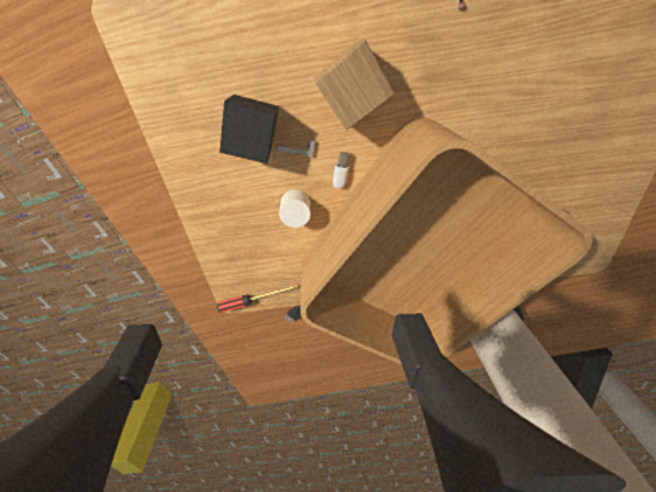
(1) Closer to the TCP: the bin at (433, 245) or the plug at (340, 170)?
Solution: The plug
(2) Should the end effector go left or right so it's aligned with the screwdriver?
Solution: Left
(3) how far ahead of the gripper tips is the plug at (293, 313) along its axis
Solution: Approx. 0.250 meters
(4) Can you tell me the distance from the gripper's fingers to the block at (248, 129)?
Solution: Approx. 0.217 meters
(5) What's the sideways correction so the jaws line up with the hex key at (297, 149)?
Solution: Right by 0.012 meters
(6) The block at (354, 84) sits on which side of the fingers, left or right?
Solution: Right
